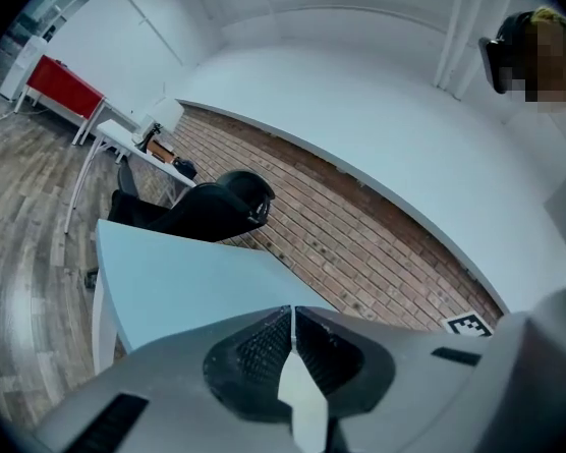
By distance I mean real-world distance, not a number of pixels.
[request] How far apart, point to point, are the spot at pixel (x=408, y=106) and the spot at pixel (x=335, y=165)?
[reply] 0.792 metres
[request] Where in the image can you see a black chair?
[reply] (x=207, y=207)
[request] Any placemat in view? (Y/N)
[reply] N
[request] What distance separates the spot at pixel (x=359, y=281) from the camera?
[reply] 0.767 metres
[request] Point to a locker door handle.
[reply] not in the image
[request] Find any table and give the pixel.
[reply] (x=181, y=283)
